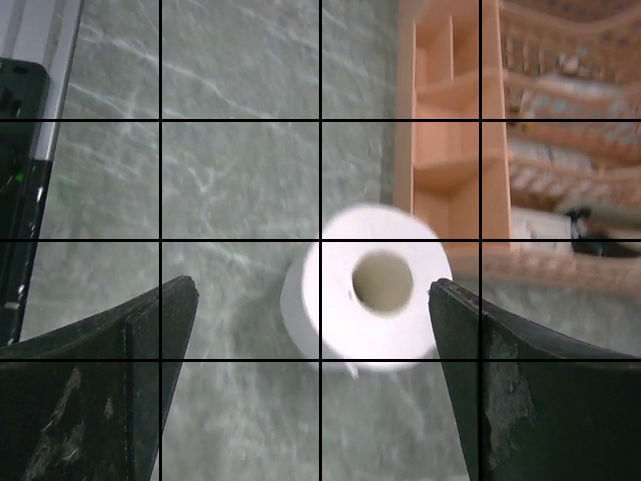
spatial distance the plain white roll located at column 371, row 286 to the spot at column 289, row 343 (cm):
10.0
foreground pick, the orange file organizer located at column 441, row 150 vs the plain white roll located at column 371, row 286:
plain white roll
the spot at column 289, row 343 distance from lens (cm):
32.6
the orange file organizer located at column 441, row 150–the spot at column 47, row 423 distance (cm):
37.3
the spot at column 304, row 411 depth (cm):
31.5
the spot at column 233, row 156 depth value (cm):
35.6
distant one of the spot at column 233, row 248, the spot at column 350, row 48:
spot at column 350, row 48
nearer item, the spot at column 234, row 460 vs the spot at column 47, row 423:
spot at column 47, row 423
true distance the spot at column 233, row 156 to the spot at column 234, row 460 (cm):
24.9
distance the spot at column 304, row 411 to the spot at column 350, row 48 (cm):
36.1
